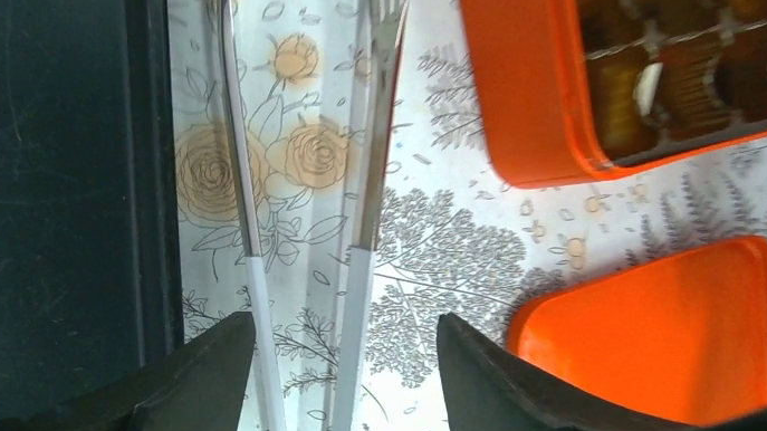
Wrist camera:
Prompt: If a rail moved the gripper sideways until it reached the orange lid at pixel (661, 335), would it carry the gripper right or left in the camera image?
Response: right

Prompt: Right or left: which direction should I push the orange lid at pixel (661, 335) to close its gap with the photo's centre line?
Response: left

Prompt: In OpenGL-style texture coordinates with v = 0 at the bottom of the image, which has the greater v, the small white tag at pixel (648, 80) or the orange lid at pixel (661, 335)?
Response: the small white tag

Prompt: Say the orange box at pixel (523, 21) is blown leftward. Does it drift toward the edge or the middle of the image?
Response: the middle

